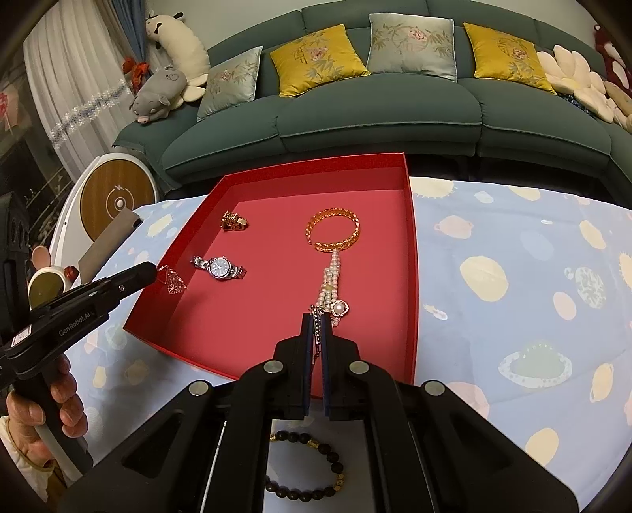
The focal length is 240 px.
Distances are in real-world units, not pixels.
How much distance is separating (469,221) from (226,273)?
25.7cm

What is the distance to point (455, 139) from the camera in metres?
0.63

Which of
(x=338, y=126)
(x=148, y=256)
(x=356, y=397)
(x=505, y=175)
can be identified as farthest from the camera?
(x=505, y=175)

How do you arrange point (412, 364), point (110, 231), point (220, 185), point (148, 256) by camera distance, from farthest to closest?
point (110, 231), point (148, 256), point (220, 185), point (412, 364)

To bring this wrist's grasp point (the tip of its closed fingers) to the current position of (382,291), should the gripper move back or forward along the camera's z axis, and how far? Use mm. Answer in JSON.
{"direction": "forward", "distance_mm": 61}

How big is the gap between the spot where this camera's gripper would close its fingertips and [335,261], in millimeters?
80

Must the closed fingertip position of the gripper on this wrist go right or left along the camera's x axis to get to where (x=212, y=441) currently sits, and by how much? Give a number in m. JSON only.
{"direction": "left", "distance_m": 0.032}

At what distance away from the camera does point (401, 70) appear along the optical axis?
785mm

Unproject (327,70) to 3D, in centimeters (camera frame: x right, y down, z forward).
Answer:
(4.8, -81.8, 84.2)

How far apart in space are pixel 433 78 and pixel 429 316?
98.0 centimetres

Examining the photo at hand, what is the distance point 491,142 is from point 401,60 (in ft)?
1.80

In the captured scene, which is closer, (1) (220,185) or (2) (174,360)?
(2) (174,360)

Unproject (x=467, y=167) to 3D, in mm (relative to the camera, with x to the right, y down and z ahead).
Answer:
(583, -342, 761)

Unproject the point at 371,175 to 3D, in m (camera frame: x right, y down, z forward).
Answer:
(0.063, -0.093, 0.264)

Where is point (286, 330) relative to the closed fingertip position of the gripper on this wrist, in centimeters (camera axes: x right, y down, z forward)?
(-2.5, 2.4, 6.0)

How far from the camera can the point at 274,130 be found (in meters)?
0.78

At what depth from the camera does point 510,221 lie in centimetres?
19.6

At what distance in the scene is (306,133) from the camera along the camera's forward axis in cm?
75.2

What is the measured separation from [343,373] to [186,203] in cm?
44.0

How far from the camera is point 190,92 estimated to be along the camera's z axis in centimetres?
107.1

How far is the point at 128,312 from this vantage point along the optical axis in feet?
0.83

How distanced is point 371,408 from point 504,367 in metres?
0.14

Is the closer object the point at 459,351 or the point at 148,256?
the point at 459,351

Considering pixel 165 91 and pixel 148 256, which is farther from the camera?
pixel 165 91

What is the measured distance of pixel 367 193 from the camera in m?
0.28

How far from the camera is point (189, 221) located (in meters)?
0.26

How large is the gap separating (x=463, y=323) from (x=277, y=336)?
0.478 feet
